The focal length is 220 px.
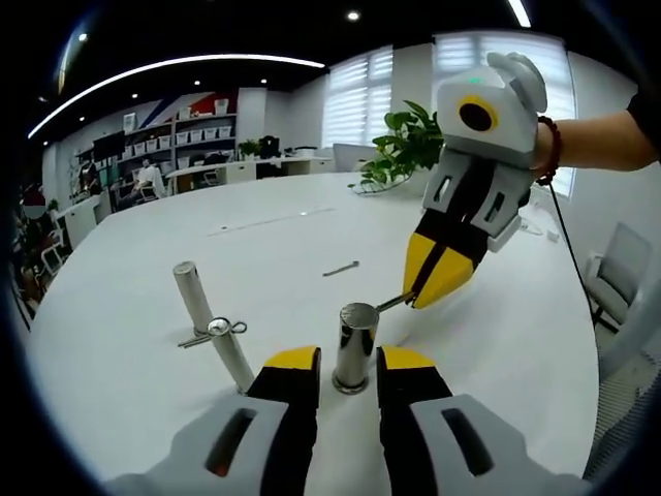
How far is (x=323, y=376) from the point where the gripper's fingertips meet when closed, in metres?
0.04

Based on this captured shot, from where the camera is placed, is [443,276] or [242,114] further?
[242,114]

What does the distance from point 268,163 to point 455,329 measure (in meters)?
3.96

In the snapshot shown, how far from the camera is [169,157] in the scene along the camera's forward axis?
10.821 feet

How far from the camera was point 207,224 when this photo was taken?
38.4 cm

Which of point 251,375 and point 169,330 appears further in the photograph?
point 169,330

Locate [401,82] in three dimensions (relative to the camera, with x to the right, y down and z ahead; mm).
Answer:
(798, -2334, 2277)

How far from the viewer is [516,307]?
20.0cm

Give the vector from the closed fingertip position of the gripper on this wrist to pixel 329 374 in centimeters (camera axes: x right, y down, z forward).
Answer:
(-1.3, 2.9, 2.1)

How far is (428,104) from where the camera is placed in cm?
211.1

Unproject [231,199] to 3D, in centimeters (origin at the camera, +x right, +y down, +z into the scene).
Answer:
(-32.9, -15.0, 57.0)

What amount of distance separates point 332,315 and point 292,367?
114mm

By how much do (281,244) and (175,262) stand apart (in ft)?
0.56

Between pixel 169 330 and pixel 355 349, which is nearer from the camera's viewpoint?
pixel 355 349

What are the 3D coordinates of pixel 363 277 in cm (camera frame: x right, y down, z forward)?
(2.3, 3.1, 25.4)

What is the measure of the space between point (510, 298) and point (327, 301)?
0.764 feet

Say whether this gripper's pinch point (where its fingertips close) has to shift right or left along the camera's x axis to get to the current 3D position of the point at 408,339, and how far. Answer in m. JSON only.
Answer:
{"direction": "right", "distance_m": 0.052}

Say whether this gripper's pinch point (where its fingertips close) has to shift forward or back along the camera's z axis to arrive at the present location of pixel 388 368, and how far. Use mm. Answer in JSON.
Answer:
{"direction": "back", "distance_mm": 33}

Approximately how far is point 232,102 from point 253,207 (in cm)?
539.3

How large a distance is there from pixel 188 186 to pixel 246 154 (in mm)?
1809

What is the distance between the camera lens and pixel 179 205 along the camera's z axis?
540 mm

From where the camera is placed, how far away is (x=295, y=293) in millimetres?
218

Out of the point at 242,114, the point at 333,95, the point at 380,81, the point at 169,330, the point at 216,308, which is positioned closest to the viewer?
the point at 169,330

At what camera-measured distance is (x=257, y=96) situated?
412.3 cm

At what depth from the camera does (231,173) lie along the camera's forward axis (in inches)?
96.74

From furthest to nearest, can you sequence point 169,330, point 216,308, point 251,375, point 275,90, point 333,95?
point 275,90, point 333,95, point 216,308, point 169,330, point 251,375

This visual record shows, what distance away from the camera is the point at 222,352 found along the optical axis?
0.09 m
